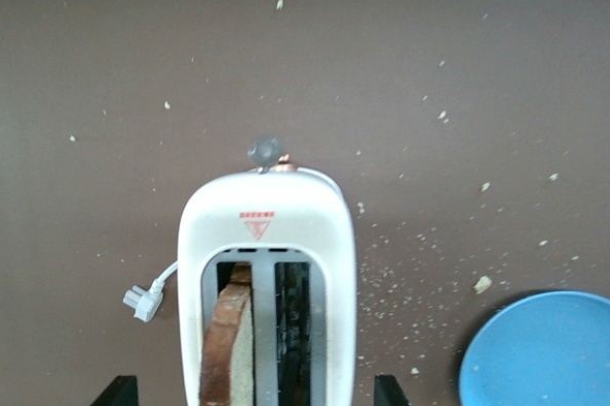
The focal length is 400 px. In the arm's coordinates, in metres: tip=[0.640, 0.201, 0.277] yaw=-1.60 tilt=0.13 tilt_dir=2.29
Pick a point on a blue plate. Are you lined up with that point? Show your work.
Blue plate: pixel (535, 370)
Going straight down, the gripper lands at: (285, 286)
Offset right in the picture ≈ 0.259 m
Offset up in the picture ≈ -0.138 m
Picture right, in the arm's axes = (cos(yaw), sin(yaw)) = (cos(-1.60), sin(-1.60)) = (-0.029, -1.000)
Picture up, in the arm's axes = (-sin(yaw), cos(yaw)) = (1.000, -0.029)
Move = offset right · picture right + offset up · picture up = 0.259 · (-0.029, -1.000) + (-0.138) · (1.000, -0.029) = (-0.146, -0.255) m
Goal = tip + move = (0.640, 0.201) + (-0.146, -0.255) = (0.494, -0.054) m
Distance to move = √((-0.146)² + (-0.255)²) = 0.294 m
Lined up (within 0.02 m)? 0.294 ≥ 0.02, so no
